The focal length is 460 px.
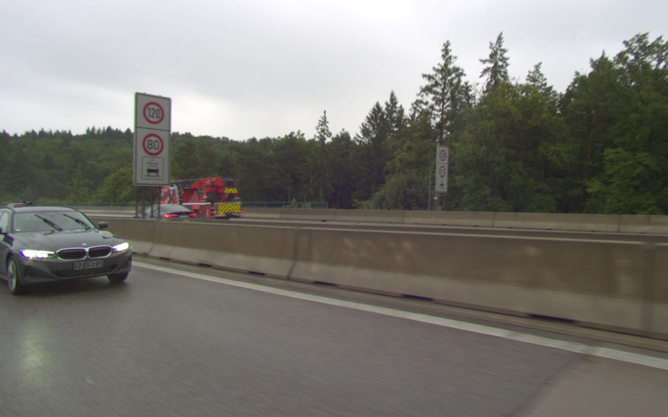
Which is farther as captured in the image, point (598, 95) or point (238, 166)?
point (238, 166)

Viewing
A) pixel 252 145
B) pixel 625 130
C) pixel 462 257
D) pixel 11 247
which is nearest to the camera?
pixel 462 257

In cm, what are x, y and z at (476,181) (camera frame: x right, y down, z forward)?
(1594, -293, 5047)

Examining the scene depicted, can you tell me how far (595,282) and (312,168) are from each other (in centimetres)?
6964

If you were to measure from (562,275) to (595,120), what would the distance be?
58919mm

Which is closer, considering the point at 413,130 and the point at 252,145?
the point at 413,130

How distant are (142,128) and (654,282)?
14.5m

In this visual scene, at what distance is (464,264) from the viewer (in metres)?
6.60

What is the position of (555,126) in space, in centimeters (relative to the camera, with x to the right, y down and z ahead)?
(2650, -958, 5356)

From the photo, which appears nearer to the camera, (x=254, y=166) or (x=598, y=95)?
(x=598, y=95)

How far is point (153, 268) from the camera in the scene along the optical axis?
11.2 meters

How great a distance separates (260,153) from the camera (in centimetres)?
7442

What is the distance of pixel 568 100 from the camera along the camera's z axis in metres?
60.2

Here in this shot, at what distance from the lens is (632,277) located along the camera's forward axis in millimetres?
5150

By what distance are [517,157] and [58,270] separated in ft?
182

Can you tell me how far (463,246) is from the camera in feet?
21.6

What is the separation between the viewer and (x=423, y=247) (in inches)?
279

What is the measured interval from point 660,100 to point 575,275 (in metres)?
45.6

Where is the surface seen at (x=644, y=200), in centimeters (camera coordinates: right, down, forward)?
(3206, -79, 4596)

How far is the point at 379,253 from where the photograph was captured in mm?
7697

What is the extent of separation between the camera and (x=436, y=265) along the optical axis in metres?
6.90

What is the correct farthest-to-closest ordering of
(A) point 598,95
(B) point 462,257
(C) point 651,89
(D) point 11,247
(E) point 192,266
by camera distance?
1. (A) point 598,95
2. (C) point 651,89
3. (E) point 192,266
4. (D) point 11,247
5. (B) point 462,257

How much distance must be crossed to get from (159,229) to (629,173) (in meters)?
50.8
